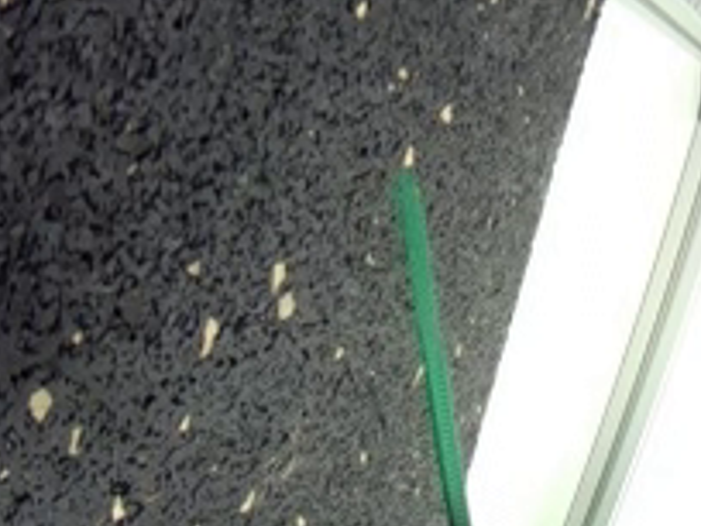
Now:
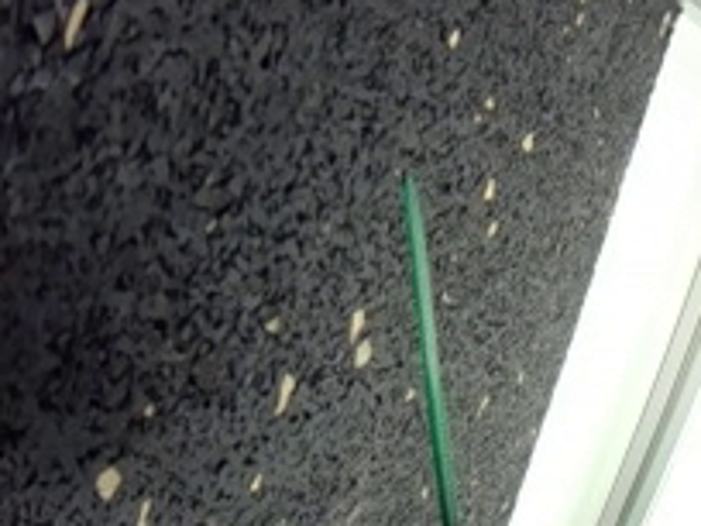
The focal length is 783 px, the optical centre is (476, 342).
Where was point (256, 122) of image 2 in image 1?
[170, 76]
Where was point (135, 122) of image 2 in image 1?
[61, 70]
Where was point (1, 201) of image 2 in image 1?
out of view
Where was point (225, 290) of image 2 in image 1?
[147, 230]
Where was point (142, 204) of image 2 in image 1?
[68, 144]
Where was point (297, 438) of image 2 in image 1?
[223, 383]
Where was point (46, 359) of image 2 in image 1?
out of view
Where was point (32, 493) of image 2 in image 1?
out of view
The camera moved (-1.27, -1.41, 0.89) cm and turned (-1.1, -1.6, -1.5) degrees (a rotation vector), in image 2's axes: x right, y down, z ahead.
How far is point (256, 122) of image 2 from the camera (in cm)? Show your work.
In image 1: (170, 76)
Lens distortion: too large to triangulate
Depth ~ 9.9 cm
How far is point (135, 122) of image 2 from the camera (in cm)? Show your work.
In image 1: (61, 70)
Lens distortion: too large to triangulate
Depth ~ 8.1 cm
